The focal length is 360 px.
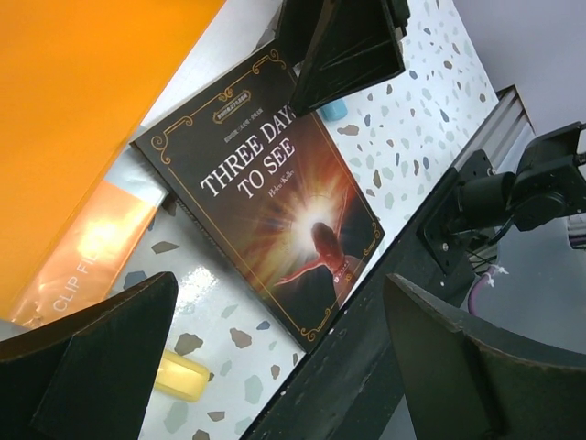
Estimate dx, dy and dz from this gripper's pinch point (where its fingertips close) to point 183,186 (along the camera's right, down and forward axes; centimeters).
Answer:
(-6.3, -4.7, 7.1)

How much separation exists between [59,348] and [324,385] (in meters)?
0.267

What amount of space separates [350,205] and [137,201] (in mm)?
186

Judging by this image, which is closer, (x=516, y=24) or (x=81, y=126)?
(x=81, y=126)

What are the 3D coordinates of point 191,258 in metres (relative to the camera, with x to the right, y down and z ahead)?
(-0.078, 0.025, 0.258)

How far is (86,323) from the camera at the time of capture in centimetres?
8.9

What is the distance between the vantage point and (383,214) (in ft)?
1.258

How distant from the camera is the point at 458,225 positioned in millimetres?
431

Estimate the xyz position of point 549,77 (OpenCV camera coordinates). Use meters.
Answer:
(0.405, -0.235, 0.570)

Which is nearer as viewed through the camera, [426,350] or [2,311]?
[426,350]

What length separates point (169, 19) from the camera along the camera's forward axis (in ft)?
0.797

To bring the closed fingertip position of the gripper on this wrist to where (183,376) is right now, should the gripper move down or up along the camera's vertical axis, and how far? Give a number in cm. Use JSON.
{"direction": "down", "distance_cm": 7.4}

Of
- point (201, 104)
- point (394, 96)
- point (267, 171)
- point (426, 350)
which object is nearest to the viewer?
point (426, 350)

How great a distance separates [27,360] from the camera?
6.6cm

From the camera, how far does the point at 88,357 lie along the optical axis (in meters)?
0.084

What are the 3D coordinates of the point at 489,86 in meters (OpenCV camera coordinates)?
(0.308, -0.220, 0.571)

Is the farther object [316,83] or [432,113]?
[432,113]

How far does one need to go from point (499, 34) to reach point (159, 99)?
1.929 ft

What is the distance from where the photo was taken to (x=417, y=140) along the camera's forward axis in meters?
0.436

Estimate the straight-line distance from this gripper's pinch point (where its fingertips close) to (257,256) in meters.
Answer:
0.112

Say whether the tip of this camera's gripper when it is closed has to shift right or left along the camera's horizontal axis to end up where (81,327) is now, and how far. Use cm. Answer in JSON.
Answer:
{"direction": "left", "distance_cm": 4.5}

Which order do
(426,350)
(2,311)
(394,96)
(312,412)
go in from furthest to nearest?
(394,96) → (312,412) → (2,311) → (426,350)

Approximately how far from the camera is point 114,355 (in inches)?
3.79

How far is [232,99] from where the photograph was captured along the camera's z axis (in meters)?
0.245

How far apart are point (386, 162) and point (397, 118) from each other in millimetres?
63

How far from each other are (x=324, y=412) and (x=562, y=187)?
30.5cm

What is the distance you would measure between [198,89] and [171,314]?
163mm
